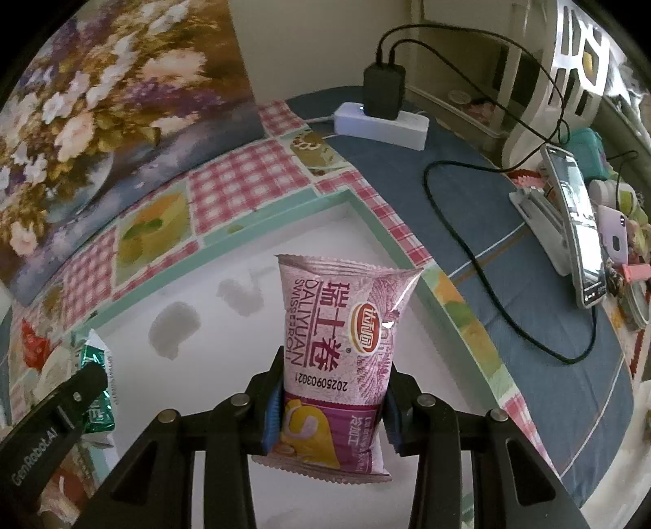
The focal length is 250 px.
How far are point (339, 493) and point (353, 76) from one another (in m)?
0.573

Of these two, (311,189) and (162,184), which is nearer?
(311,189)

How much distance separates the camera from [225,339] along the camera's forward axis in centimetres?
16.6

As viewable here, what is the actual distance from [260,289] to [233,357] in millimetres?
54

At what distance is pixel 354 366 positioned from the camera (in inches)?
3.26

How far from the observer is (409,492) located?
4.42 inches

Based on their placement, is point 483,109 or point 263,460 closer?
point 263,460

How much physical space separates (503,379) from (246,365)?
184 mm

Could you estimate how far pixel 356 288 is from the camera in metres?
0.092

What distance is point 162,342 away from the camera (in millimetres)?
166

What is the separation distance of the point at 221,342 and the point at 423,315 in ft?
0.465

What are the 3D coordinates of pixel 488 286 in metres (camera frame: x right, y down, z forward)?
(0.126, 0.000, 0.171)

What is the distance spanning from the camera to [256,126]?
0.269m

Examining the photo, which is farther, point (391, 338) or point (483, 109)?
point (483, 109)

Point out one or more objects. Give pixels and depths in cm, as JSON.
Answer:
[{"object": "black charger", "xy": [384, 91], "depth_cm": 20.5}]

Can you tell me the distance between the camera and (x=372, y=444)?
0.262 feet

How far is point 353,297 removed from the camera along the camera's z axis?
0.091m

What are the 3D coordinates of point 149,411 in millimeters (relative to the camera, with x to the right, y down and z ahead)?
(-143, 99, 141)
